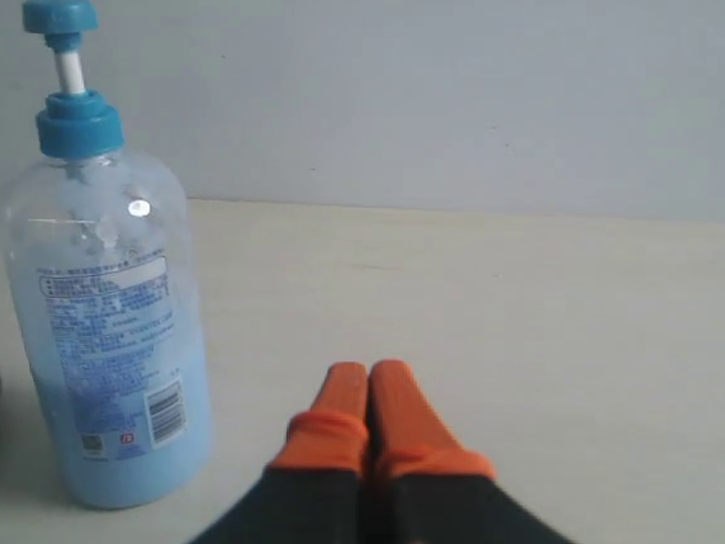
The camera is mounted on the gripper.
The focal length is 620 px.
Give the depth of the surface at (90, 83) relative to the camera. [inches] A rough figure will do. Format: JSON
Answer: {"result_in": 26}
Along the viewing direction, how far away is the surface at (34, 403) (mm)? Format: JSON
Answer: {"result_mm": 429}
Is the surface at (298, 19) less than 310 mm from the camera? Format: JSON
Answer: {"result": false}
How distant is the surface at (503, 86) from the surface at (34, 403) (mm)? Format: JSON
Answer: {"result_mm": 499}
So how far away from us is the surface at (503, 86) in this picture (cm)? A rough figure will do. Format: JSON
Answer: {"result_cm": 63}
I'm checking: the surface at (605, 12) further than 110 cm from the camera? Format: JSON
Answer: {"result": false}
